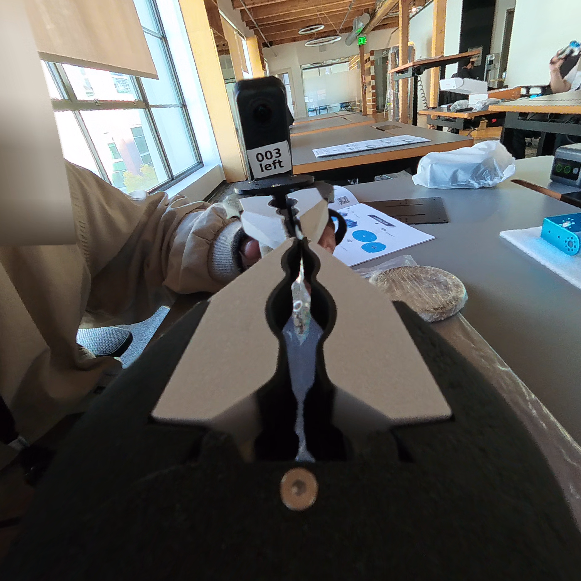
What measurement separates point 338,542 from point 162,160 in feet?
13.788

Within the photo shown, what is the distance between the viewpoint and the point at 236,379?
74 mm

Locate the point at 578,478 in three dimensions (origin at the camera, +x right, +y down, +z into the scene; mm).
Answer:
(153, 98, 163)

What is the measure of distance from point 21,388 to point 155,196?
0.301m

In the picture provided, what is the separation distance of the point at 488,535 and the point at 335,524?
2.2cm

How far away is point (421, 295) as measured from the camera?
306 millimetres

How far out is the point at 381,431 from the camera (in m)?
0.062

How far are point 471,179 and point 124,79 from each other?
12.178ft

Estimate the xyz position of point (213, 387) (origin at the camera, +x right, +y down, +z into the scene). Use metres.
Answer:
(-0.017, 0.021, 0.072)

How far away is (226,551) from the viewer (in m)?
0.046

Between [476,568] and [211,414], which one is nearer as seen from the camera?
[476,568]

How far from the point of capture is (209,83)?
4167 millimetres

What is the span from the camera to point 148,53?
303.8 centimetres

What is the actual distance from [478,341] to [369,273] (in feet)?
0.497

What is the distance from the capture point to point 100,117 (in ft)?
8.736

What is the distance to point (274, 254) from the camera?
0.391 ft

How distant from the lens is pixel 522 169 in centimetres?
63.3

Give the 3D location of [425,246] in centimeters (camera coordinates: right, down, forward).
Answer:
(18.7, -6.3, 41.7)

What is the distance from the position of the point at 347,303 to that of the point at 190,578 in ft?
0.224
